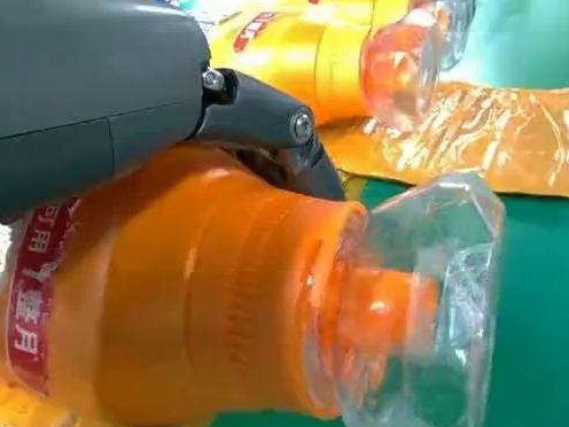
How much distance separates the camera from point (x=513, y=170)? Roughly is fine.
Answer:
Somewhere near 24 cm.
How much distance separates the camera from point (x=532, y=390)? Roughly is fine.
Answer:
Somewhere near 15 cm.
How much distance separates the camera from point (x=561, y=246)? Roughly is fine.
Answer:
Somewhere near 20 cm.
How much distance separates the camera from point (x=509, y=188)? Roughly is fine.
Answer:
Somewhere near 23 cm.
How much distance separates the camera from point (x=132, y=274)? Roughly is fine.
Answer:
Somewhere near 12 cm.
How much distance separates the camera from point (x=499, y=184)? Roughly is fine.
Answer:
Somewhere near 23 cm.
